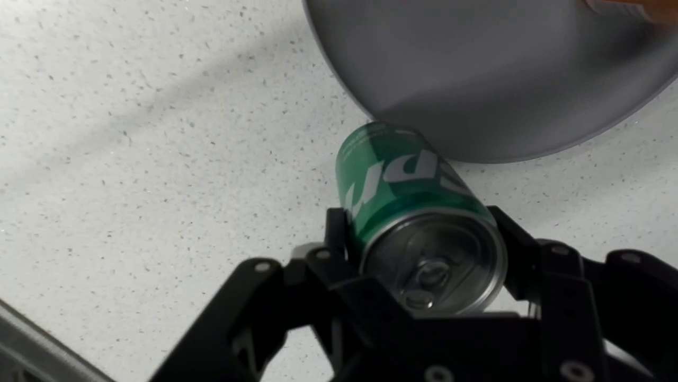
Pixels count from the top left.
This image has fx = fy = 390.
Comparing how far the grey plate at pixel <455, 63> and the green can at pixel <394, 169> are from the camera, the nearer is the green can.
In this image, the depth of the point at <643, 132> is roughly 0.284 metres.
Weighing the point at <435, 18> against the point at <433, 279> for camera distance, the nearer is the point at <433, 279>.
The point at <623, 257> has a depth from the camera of 0.118 metres.
